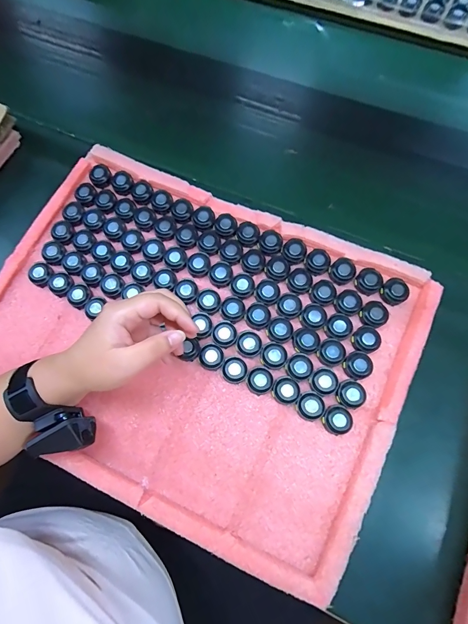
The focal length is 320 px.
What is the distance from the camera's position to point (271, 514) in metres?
0.315

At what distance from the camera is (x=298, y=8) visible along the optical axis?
66.9 centimetres

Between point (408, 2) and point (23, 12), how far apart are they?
27.82 inches

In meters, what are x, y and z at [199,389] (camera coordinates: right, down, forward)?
(-0.041, 0.091, 0.360)

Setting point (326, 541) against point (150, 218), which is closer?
point (326, 541)

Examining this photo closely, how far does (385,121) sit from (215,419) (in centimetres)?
50.5

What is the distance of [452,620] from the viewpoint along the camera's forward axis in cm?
29.6

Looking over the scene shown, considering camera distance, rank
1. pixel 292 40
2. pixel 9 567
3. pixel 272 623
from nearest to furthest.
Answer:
pixel 9 567
pixel 272 623
pixel 292 40

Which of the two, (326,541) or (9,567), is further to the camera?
(326,541)

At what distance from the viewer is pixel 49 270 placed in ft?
1.300

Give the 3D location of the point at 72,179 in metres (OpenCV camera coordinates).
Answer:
(-0.224, -0.180, 0.448)

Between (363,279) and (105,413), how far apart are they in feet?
1.112

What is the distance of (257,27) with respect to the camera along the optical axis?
69.6 cm

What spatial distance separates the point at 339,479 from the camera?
12.93 inches

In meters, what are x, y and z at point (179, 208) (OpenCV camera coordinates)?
(-0.073, -0.130, 0.431)

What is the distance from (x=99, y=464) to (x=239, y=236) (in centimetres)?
31.5

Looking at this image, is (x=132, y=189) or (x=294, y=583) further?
(x=132, y=189)

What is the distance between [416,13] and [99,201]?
0.630 m

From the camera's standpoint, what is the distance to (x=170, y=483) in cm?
32.1

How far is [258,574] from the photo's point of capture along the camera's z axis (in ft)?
0.947

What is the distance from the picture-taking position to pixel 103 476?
1.020 feet

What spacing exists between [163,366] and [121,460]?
113 mm

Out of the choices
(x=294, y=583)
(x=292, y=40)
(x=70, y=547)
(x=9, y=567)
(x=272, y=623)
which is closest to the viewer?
(x=9, y=567)
